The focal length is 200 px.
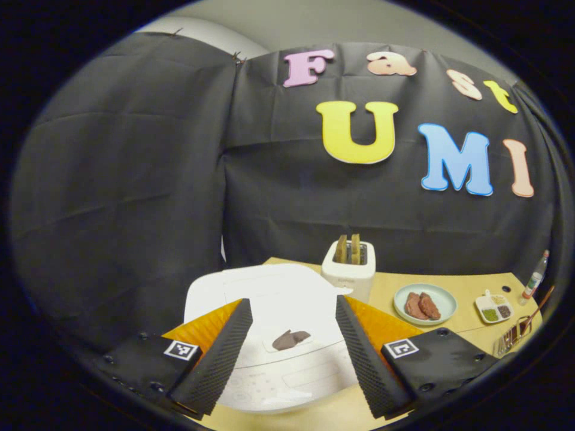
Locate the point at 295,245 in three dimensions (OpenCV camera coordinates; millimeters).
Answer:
(37, 160, 878)

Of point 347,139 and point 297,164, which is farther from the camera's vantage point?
point 297,164

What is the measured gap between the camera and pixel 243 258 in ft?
3.382

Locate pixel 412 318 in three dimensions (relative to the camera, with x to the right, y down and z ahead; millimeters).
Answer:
(335, 312, 359)

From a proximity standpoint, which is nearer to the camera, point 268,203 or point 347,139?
point 347,139

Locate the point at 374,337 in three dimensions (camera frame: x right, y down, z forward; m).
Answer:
(0.049, 0.078, 0.078)

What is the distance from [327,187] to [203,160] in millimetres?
643

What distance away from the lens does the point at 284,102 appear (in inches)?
32.40

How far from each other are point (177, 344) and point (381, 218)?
77.7 centimetres

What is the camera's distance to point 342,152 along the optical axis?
0.719m

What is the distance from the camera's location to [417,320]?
1.134ft

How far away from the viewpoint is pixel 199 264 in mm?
918

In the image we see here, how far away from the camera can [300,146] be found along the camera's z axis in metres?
0.802

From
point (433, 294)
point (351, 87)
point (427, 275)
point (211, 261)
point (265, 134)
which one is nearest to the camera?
point (433, 294)

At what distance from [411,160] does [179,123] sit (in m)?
1.043

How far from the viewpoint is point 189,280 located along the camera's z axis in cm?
86.0

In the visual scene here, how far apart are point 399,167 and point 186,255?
1064 millimetres

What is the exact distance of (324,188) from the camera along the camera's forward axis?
2.569 feet

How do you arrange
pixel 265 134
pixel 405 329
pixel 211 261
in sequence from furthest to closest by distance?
1. pixel 211 261
2. pixel 265 134
3. pixel 405 329

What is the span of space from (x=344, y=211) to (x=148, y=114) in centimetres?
99.3

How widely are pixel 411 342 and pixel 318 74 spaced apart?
1.129 m

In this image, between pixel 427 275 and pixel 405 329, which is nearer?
pixel 405 329

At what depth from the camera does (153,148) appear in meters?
0.626
